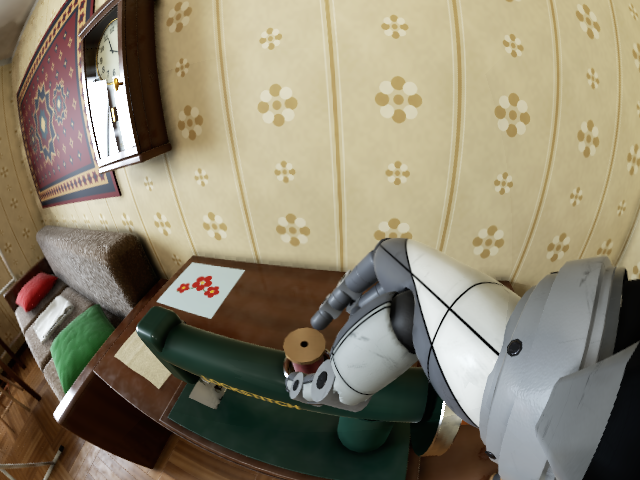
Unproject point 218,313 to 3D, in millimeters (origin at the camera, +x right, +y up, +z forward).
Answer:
(-255, -185, 560)

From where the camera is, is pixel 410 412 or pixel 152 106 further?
pixel 152 106

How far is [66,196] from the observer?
885 millimetres

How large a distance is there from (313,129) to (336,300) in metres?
0.422

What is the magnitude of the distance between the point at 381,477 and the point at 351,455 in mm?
55

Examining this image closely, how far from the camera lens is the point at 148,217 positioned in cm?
76.8

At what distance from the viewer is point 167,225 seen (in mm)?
761

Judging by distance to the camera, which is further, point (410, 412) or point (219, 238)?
point (219, 238)

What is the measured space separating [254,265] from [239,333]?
10.14 inches

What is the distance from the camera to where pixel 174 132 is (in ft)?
1.841

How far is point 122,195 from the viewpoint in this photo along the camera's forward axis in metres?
0.748

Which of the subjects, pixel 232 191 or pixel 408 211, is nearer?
pixel 408 211

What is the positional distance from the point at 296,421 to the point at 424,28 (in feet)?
2.374

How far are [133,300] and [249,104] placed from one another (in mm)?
892

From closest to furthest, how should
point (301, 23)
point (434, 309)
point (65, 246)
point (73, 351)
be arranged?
point (434, 309) < point (301, 23) < point (73, 351) < point (65, 246)

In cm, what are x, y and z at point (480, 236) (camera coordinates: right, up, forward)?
(40.3, 0.9, 52.3)

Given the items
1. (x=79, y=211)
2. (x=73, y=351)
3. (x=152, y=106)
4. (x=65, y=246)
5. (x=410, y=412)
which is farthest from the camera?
(x=79, y=211)

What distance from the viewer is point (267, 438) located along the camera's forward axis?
10.55 inches

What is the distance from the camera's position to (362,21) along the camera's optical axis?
0.341m

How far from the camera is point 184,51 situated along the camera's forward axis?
0.428 meters

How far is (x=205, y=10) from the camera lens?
360mm

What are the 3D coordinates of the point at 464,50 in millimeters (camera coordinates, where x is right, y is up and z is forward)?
(286, 375, 321)

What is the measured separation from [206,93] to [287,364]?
0.611 meters
